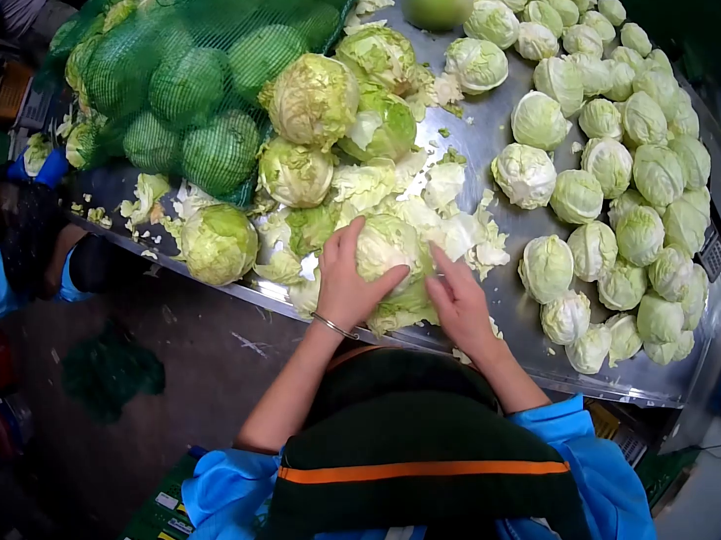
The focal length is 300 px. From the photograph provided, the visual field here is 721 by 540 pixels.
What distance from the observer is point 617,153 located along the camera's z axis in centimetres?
36.6

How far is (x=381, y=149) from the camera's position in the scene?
0.392 metres

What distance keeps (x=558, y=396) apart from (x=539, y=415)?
301mm

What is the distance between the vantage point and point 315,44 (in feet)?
1.204

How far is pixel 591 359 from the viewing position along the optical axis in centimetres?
41.9

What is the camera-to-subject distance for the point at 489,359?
1.053 feet

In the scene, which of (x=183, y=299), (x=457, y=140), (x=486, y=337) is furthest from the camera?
(x=183, y=299)

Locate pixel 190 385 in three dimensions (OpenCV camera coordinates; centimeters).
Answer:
(-85.9, 59.2, 128.2)

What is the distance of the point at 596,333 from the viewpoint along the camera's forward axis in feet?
1.393

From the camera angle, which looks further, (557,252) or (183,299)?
(183,299)

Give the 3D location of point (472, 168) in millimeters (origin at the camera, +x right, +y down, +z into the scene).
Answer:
(194, -175, 477)

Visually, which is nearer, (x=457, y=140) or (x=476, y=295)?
(x=476, y=295)

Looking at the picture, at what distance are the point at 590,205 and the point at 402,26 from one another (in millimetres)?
481

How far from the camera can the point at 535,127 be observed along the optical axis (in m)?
0.390

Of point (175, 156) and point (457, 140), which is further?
point (457, 140)

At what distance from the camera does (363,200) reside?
439 mm

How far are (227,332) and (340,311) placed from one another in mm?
1215

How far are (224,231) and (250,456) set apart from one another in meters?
0.284

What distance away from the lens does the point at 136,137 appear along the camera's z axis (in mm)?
314

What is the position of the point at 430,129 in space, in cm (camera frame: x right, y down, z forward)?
(12.0, -24.0, 46.9)

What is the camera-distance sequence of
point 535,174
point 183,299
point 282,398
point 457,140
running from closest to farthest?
point 282,398 → point 535,174 → point 457,140 → point 183,299

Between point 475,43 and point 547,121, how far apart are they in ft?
0.561

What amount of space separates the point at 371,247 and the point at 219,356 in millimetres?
1247
